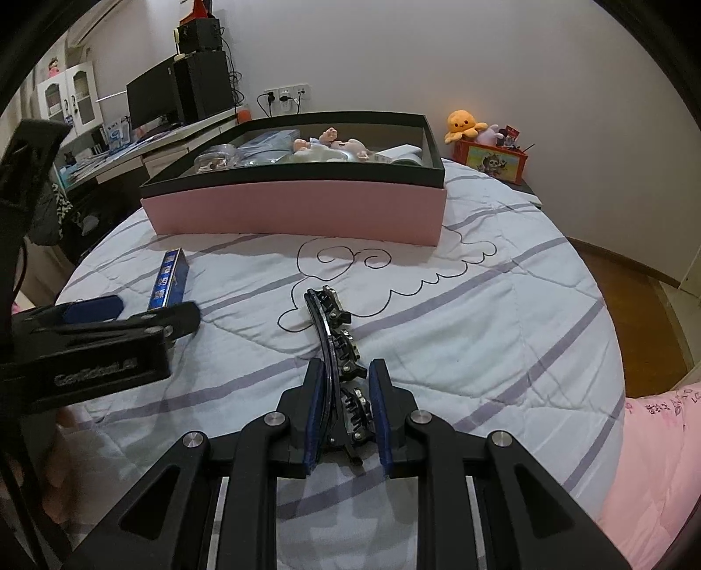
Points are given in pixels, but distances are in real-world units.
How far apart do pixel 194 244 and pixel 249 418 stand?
0.165 metres

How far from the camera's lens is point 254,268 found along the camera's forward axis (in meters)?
0.178

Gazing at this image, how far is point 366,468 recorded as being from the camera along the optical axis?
91 mm

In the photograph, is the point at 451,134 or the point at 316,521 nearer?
the point at 316,521

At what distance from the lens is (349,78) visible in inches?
37.65

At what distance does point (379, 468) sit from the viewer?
91mm

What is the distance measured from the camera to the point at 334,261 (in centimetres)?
17.7

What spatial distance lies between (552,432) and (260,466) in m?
0.125

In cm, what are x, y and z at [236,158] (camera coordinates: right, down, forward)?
(-11.5, -15.1, 24.3)

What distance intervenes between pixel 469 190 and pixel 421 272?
14.5 cm

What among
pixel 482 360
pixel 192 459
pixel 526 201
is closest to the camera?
pixel 192 459

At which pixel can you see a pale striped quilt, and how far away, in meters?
[438, 351], 0.126 meters

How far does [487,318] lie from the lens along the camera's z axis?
0.136 m

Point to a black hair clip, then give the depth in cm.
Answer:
(335, 338), 12.9 cm

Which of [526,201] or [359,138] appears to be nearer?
[526,201]

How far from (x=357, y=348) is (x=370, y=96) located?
4.369 ft

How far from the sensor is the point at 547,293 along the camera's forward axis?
0.472ft

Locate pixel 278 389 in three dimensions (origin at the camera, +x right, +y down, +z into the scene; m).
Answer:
(-0.030, 0.041, 0.119)

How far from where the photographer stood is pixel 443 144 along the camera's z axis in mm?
1110
